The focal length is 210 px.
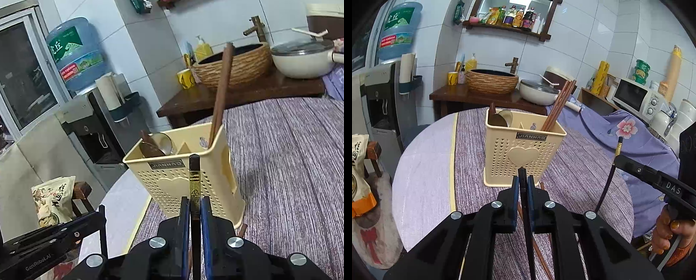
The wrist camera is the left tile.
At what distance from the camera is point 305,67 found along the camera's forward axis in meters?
0.596

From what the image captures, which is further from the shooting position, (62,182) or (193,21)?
(193,21)

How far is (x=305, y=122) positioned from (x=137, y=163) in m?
0.412

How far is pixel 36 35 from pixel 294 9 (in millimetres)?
1519

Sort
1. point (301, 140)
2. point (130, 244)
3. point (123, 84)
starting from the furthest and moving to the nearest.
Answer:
point (123, 84) → point (301, 140) → point (130, 244)

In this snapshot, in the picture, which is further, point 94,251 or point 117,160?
point 117,160

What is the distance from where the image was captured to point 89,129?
1044 mm

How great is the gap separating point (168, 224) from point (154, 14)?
4.203ft

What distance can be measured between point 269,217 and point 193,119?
32.08 inches

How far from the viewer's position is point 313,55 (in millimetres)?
550

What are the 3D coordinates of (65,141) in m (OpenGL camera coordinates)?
(-0.652, -0.006, -1.124)

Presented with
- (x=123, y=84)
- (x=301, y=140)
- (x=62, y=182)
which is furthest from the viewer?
(x=123, y=84)

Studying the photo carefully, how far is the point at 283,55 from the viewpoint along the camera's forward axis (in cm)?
63.8

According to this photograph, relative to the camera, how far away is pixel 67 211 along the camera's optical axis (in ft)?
1.994

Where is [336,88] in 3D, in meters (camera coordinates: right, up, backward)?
(0.580, 0.195, -0.542)

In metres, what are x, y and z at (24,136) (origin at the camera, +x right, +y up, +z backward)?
(-0.823, 0.032, -0.915)

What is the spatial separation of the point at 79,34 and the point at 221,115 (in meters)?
0.981

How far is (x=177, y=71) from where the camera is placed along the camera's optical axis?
1.230 metres

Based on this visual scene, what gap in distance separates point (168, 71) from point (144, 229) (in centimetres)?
98.2

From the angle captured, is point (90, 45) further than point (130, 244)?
Yes

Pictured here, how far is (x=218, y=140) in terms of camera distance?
0.232 m

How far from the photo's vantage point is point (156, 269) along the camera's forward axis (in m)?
0.065

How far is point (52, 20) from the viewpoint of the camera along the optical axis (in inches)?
40.52
